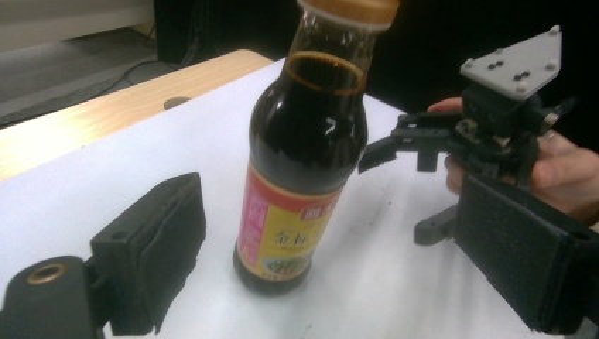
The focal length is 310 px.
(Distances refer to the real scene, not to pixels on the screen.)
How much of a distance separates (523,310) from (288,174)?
10.7 centimetres

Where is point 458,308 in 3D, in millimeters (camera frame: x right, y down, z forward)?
(148, 129, 283)

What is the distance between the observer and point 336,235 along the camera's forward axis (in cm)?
31.5

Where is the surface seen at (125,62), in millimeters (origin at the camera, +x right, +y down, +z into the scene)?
(-1004, -615, 1749)

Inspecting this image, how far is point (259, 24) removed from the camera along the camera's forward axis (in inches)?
44.36

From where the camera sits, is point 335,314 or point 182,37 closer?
point 335,314

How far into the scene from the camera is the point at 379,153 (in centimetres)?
27.6

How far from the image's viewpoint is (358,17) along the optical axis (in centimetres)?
11.3

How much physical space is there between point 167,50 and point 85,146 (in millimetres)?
1498

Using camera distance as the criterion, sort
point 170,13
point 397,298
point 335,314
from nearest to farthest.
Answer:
point 335,314
point 397,298
point 170,13

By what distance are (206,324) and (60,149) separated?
10.74 inches

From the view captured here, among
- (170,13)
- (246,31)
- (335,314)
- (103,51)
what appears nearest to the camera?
(335,314)

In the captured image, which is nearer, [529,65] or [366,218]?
[529,65]

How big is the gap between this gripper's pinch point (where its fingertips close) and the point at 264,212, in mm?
76

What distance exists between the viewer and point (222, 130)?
39.8cm

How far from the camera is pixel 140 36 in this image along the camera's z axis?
2.008 meters

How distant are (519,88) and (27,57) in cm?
213.5

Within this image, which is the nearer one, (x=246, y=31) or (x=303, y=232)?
(x=303, y=232)

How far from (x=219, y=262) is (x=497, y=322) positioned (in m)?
0.261

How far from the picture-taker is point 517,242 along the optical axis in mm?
72

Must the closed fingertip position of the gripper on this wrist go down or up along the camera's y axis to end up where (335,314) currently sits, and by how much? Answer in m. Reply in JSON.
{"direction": "down", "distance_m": 0.113}

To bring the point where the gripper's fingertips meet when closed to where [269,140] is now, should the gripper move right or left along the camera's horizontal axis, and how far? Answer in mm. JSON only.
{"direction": "left", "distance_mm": 25}

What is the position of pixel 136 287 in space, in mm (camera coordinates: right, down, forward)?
(-33, 24, 62)

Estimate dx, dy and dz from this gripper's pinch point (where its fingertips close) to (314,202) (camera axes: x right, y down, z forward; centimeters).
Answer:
(-0.1, 1.1, 5.7)

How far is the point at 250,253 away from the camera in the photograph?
0.215 meters

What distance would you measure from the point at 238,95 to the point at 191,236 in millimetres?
409

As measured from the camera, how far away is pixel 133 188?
0.302 metres
